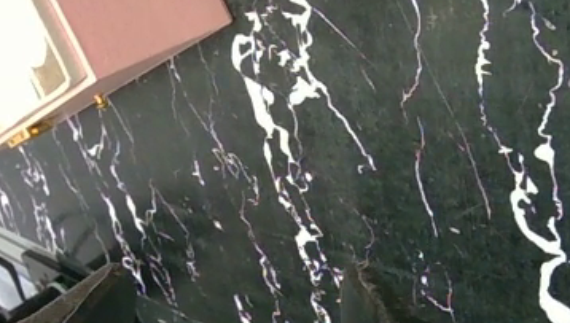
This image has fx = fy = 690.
In the depth comparison of point (518, 53) and point (35, 277), the closer one is point (518, 53).
Point (190, 121) is at a depth of 38.7 centimeters.
The depth of point (505, 161) is 25.4 centimeters.
Measured point to point, point (505, 161) and point (132, 268) are 35.1 centimeters apart.
The picture puts point (132, 268) at a depth of 53.1 centimeters.
The estimated depth of point (24, 59) from the camera is 31.1 centimeters.
